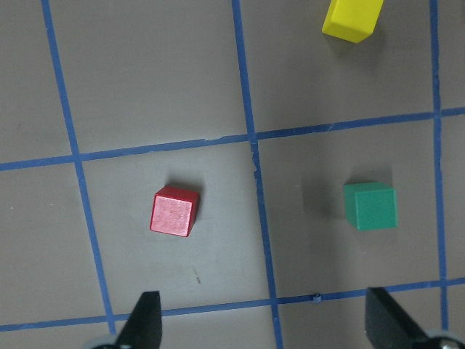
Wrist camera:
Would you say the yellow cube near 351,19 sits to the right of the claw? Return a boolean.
True
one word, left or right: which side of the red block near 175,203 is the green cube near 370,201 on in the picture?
Right.
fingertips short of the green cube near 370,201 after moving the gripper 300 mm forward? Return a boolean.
False
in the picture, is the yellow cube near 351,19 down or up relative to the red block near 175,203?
Up.
